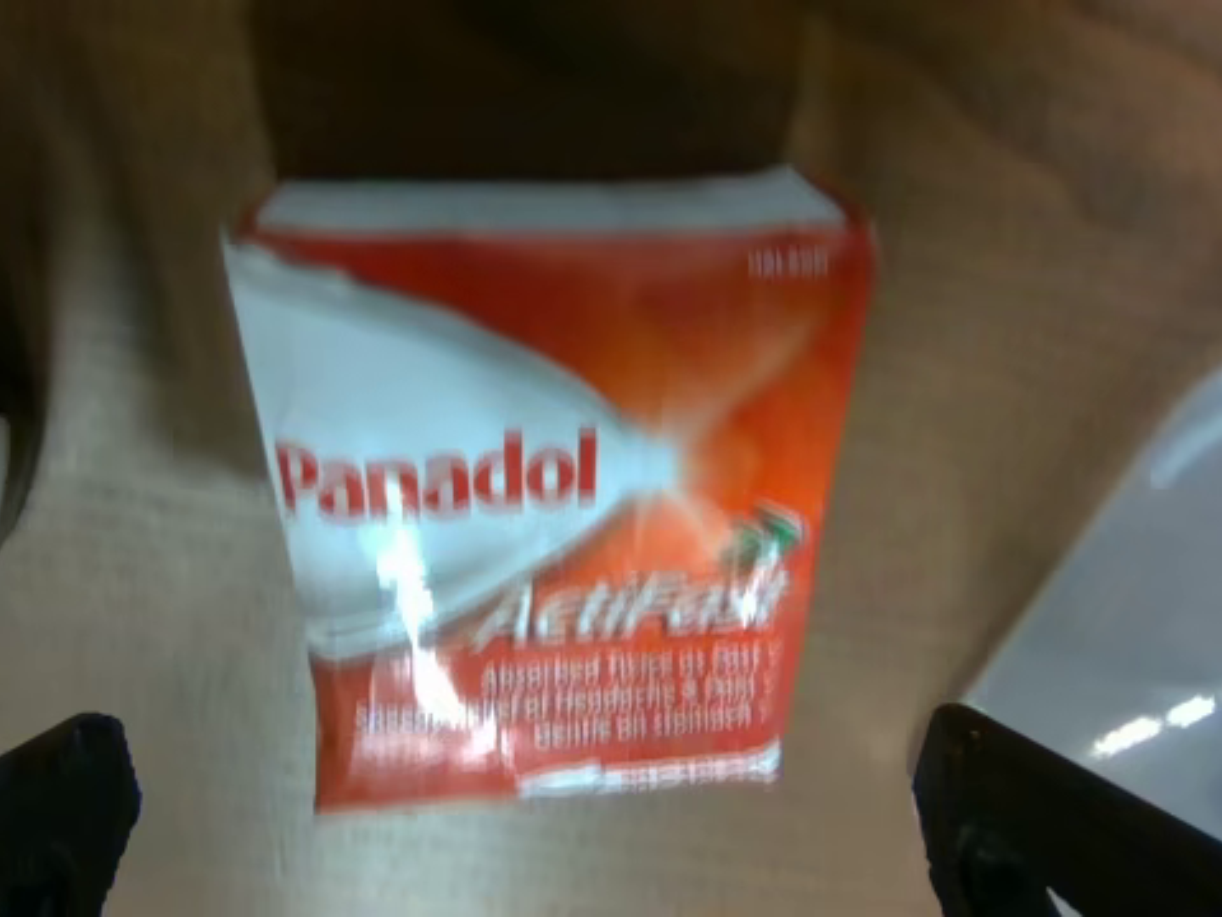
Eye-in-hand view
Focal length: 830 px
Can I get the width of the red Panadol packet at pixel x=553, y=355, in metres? about 0.066 m
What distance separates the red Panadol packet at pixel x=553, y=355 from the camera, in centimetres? about 9.0 cm
